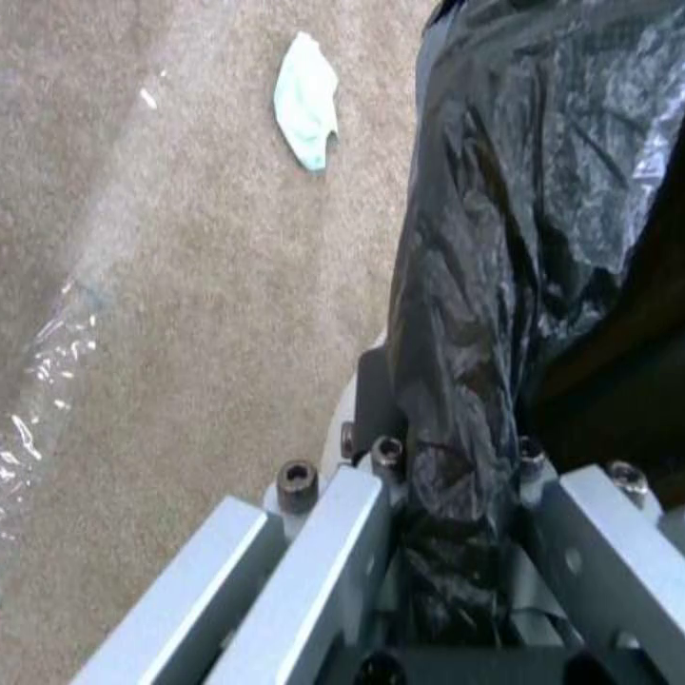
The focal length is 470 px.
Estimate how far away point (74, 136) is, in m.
0.40
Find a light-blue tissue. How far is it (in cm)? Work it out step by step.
Position in the image: (308, 101)
Edge pixels: (272, 102), (334, 102)
Apparent size = 334 − 272 = 62 px
True size ≈ 7.2 cm
Depth = focal length × true size ÷ apparent size = 470 × 7.2 ÷ 62 = 54.6 cm
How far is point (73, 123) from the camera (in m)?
0.40
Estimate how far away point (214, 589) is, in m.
0.07
